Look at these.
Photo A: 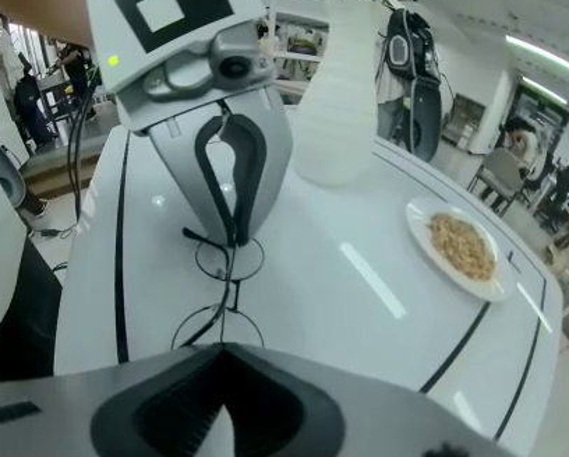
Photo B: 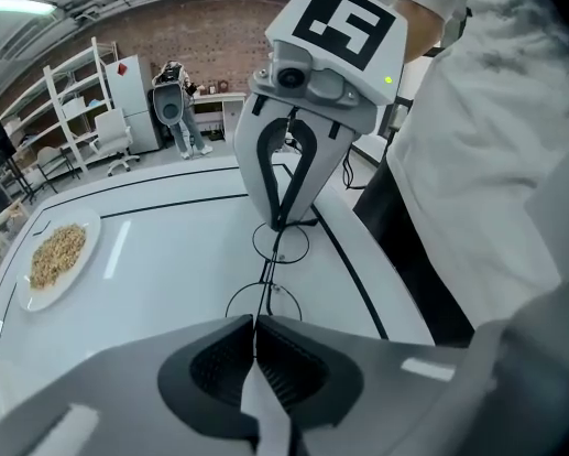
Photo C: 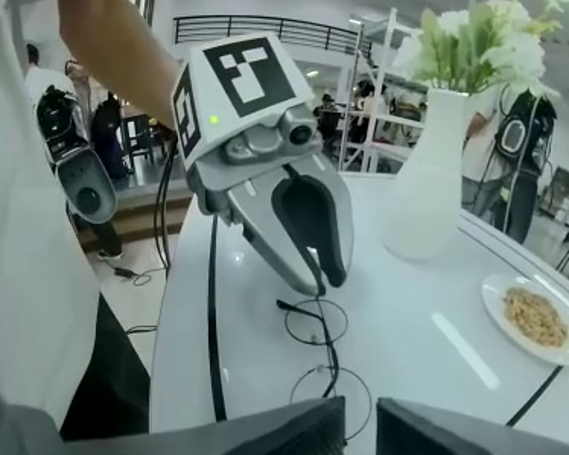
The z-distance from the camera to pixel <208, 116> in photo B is 241.2 cm.
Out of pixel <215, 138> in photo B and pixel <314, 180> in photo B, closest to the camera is pixel <314, 180> in photo B.
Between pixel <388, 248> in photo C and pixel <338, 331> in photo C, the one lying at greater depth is pixel <388, 248> in photo C.
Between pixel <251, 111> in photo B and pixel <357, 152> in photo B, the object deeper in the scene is pixel <357, 152> in photo B.
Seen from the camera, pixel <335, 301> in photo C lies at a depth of 21.9 cm.
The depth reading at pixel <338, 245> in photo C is 19.1 cm.
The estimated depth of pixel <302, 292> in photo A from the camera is 15.9 cm.
